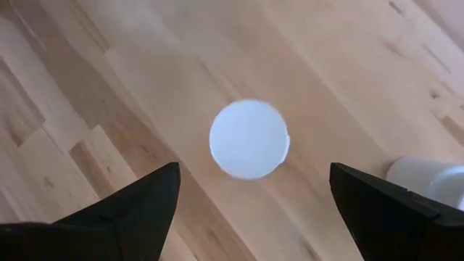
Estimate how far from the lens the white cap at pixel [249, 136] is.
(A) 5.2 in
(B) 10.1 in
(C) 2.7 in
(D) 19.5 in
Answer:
A
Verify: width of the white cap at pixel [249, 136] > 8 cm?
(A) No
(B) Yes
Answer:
A
